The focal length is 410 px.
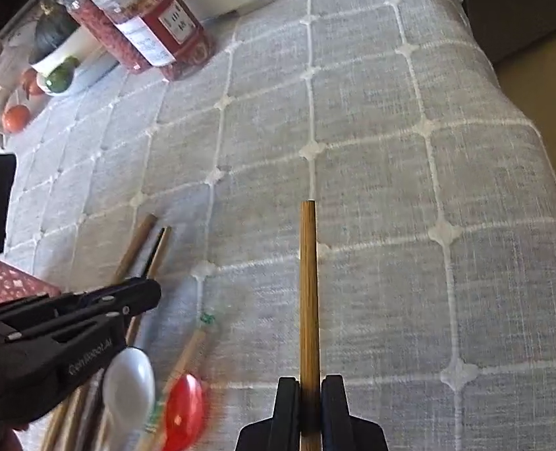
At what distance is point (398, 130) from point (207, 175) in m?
0.132

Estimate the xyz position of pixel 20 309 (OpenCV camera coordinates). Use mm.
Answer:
(-148, 42, 194)

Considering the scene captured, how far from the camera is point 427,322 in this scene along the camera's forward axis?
17.4 cm

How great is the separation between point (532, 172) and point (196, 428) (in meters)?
0.225

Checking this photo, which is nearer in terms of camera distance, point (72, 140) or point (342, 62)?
point (342, 62)

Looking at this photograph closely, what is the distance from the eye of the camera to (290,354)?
0.647ft

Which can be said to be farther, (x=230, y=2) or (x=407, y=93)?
(x=230, y=2)

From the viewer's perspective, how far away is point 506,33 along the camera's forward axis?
495 millimetres

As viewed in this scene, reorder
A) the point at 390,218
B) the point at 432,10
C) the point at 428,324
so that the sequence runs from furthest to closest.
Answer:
the point at 432,10 > the point at 390,218 > the point at 428,324

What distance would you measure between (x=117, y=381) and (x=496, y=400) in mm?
217

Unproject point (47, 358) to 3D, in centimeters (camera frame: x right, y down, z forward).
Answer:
(-8.7, 4.6, 12.8)

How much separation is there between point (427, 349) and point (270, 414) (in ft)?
0.277

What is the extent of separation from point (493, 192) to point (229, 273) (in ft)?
0.503

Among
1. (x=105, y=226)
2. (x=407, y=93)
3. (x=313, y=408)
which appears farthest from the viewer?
(x=105, y=226)

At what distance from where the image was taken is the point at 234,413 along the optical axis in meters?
0.196

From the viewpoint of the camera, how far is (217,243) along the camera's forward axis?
25.0cm

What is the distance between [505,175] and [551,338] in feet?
0.288

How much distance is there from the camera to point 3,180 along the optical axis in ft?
0.425

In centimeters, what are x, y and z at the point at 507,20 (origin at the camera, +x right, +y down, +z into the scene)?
(32.4, -31.9, 47.5)

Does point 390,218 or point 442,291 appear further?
point 390,218

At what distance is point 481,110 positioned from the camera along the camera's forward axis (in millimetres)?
211

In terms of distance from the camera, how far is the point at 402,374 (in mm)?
168

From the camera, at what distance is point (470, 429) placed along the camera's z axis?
142mm
